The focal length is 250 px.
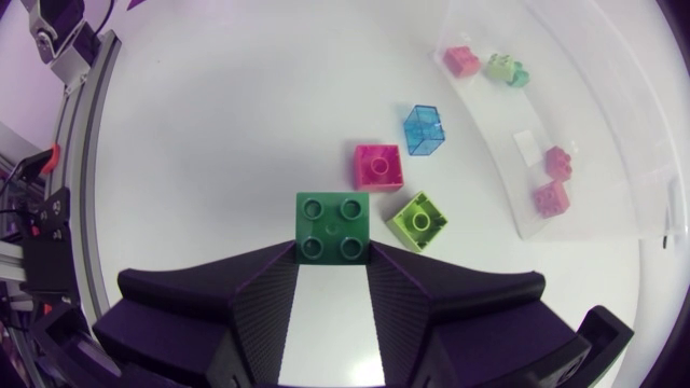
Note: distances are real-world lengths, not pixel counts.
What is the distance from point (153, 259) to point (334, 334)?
161mm

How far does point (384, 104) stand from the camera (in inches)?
8.49

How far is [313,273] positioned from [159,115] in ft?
0.709

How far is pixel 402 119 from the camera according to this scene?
0.695 ft

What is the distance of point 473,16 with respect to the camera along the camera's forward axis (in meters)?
0.152

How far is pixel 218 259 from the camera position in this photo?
166 millimetres

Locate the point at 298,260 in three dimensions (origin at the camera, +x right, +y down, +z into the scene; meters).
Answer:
(-0.016, 0.034, 0.100)

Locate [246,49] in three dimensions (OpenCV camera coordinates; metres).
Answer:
(-0.098, -0.146, 0.230)

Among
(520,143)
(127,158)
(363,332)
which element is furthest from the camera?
(520,143)

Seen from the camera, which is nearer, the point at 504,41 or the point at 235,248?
the point at 235,248

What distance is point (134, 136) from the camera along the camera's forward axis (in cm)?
19.1

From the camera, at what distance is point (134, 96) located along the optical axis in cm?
20.6

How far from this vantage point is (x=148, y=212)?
171mm

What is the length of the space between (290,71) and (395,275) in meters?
0.215

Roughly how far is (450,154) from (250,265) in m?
0.197

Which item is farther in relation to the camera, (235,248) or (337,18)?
(337,18)

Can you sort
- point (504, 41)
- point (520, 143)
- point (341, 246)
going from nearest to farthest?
point (341, 246), point (520, 143), point (504, 41)

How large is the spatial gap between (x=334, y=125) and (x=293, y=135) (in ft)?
0.117

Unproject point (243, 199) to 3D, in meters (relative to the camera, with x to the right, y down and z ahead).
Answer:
(-0.072, 0.014, 0.181)

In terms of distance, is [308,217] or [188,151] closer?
[308,217]

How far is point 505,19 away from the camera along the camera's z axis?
20.3 centimetres

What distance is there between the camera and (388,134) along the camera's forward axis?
20.6cm

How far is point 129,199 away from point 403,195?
25.0 cm
